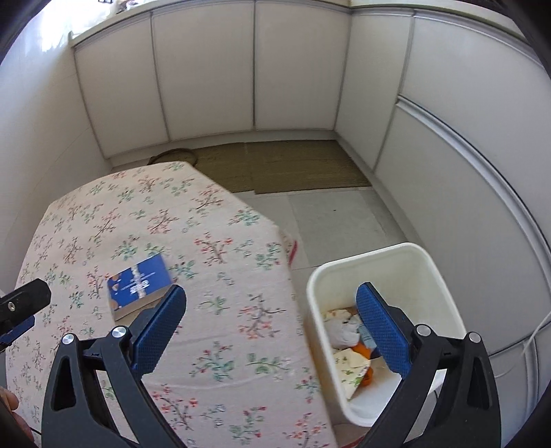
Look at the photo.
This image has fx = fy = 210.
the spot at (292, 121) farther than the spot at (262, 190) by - 5.5in
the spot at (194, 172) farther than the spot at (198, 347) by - 7.8in
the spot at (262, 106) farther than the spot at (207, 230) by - 20.4in
